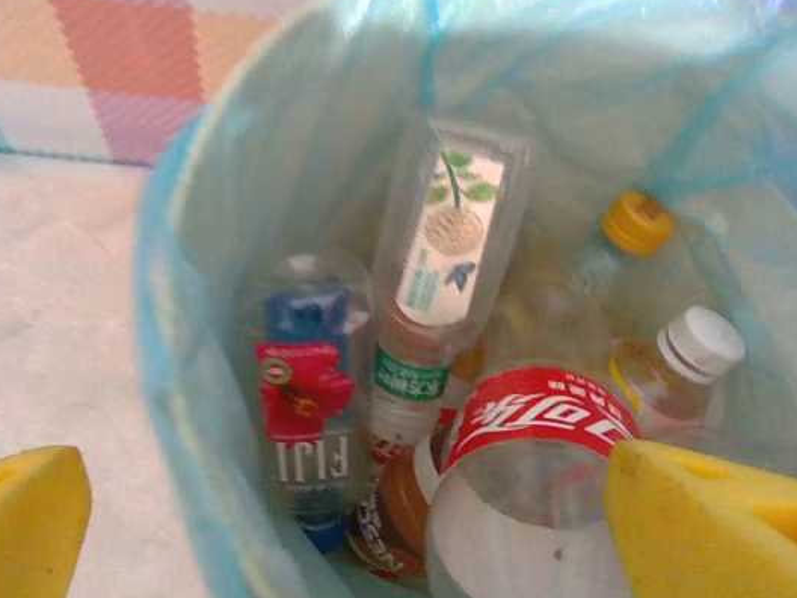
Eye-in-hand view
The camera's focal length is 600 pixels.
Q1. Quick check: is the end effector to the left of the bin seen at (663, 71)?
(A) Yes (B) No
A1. A

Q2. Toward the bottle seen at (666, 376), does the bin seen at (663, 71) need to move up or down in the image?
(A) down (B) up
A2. A

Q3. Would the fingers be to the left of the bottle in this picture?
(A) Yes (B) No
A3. A

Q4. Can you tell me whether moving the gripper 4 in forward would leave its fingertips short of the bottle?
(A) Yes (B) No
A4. A

